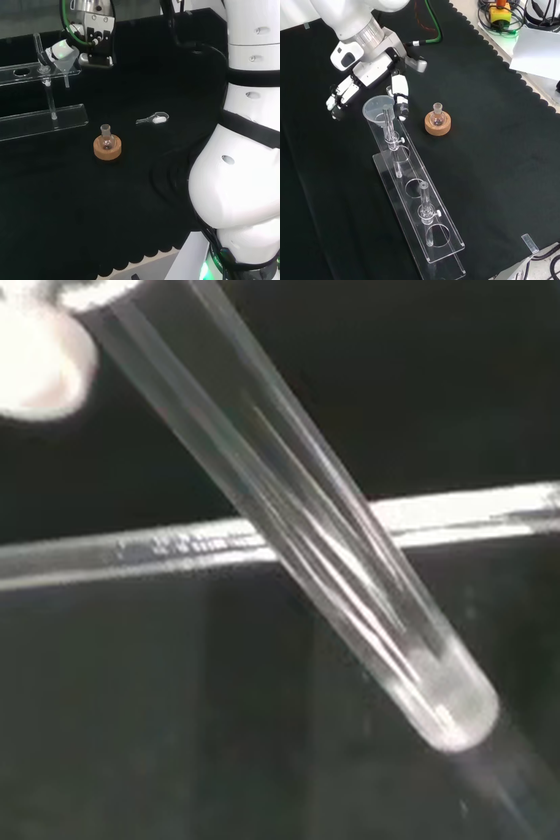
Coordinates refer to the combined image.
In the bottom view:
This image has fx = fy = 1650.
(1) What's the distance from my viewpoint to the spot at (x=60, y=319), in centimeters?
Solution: Roughly 17.0 cm.
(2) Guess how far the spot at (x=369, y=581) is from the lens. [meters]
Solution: The camera is 0.256 m from the spot at (x=369, y=581).
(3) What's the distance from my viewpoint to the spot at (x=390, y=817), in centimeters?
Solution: Somewhere near 29.9 cm.
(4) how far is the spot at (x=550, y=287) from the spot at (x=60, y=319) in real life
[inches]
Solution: Straight line: 7.9 in.
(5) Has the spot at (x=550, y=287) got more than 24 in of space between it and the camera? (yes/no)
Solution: No.
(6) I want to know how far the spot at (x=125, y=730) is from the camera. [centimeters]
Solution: Somewhere near 33.2 cm.
